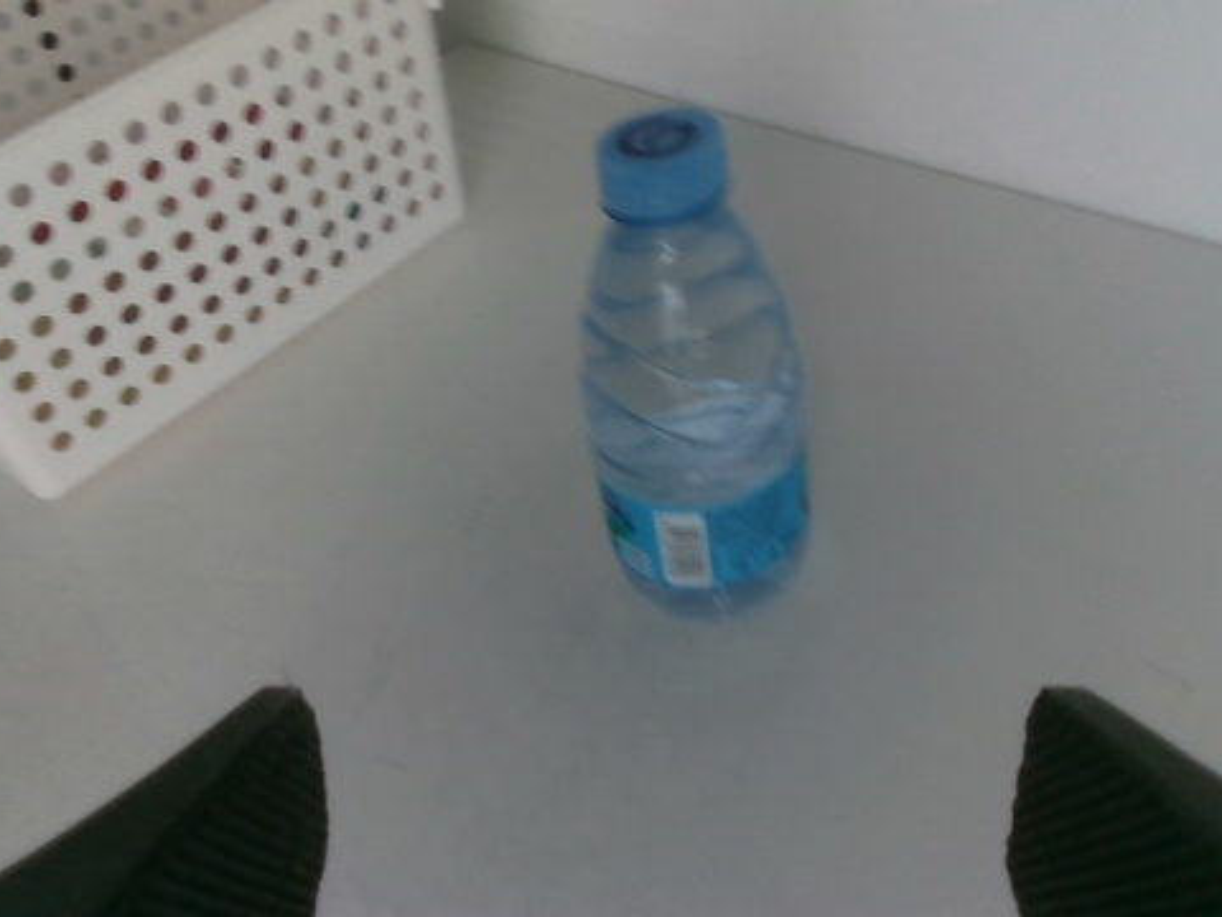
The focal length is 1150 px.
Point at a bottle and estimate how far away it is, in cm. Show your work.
Location: (693, 368)
Endpoints: (580, 367), (797, 360)
Span in the image = √((797 − 580)² + (367 − 360)²) = 217 px
True span ≈ 6.0 cm
Distance = focal length × true span ÷ span in the image = 1150 × 6.0 ÷ 217 = 31.8 cm
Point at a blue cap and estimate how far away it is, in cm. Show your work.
Location: (665, 169)
Endpoints: (599, 165), (726, 165)
Span in the image = 726 − 599 = 127 px
True span ≈ 3.1 cm
Distance = focal length × true span ÷ span in the image = 1150 × 3.1 ÷ 127 = 28.1 cm
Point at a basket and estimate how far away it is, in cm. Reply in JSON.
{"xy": [115, 179], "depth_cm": 43.5}
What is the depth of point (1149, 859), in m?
0.09
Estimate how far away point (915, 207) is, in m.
0.54
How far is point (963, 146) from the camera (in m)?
0.51
